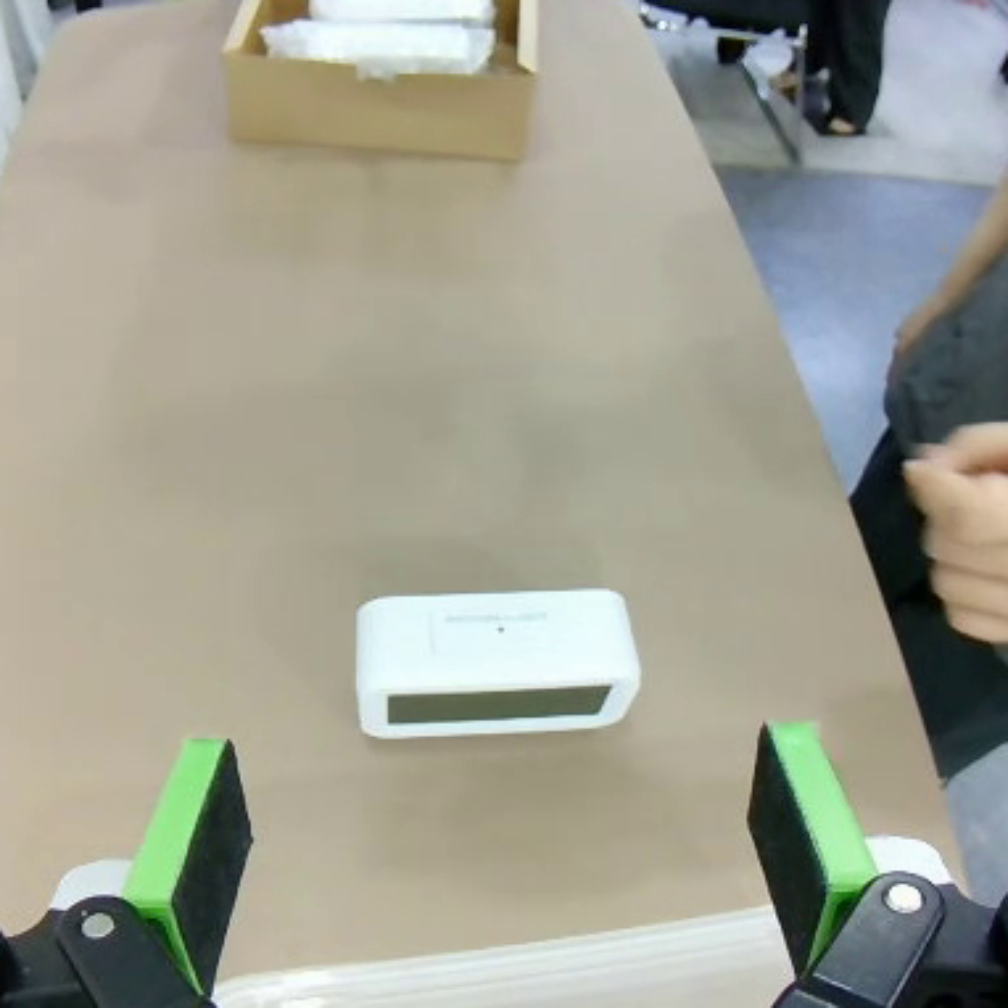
When rendering a z-buffer whose values increase with distance from the camera, which has the smaller value, the wrapped clocks or the clock?
the clock

If the camera may only move in a straight line, which of the clock or the wrapped clocks is the longer trip to bump?
the wrapped clocks

